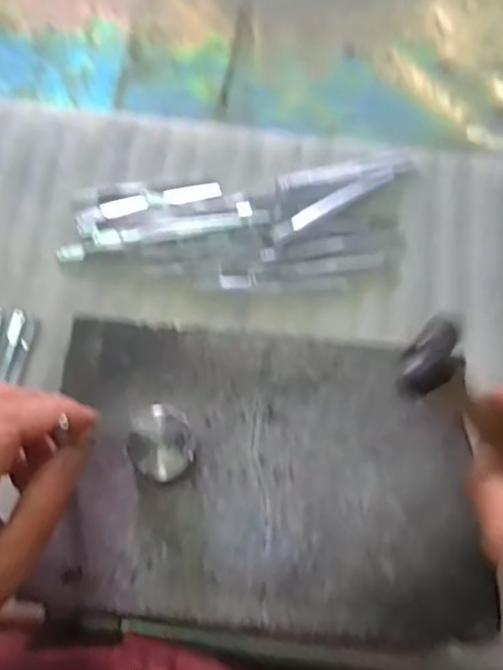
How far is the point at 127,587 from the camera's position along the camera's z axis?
341 mm

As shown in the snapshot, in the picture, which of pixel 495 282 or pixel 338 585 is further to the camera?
pixel 495 282

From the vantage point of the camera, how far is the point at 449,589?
14.17 inches

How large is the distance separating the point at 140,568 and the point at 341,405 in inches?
5.41

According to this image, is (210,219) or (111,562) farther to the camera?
(210,219)

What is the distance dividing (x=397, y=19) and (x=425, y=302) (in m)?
0.230

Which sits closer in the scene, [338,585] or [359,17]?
[338,585]

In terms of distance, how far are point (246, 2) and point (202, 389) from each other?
1.039 feet

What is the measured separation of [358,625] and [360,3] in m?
0.430

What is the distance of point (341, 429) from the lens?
1.181 ft

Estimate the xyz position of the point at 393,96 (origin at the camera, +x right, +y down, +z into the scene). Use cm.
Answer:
(10.8, -18.1, 45.2)

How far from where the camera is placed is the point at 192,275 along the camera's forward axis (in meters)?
0.415

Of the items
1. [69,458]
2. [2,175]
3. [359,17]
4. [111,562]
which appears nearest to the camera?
[69,458]

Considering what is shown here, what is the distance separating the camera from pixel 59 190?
0.417 meters

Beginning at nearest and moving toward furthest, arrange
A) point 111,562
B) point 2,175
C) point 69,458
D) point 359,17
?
point 69,458, point 111,562, point 2,175, point 359,17

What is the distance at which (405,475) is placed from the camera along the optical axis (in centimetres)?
36.1

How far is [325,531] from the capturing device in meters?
0.353

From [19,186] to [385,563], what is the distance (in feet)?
1.083

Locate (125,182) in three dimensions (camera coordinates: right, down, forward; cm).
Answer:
(-9.1, -11.0, 42.1)

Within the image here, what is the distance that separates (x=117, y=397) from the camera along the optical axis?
0.345 metres

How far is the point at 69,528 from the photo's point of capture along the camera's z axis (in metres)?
0.337

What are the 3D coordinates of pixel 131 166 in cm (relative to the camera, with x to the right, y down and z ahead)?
(-8.7, -12.3, 42.4)

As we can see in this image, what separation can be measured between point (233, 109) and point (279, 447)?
0.809 ft
